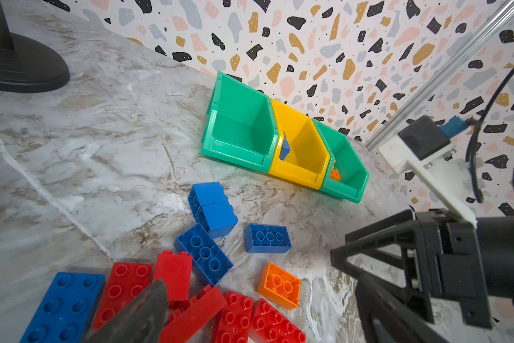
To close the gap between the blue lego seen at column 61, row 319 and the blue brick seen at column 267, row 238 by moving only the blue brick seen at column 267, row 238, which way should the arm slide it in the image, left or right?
Left.
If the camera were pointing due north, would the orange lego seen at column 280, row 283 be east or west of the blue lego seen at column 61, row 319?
East.
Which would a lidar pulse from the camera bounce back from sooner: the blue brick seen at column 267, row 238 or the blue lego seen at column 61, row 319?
The blue lego.
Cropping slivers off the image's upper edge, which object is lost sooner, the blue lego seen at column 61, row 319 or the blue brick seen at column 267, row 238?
The blue brick.
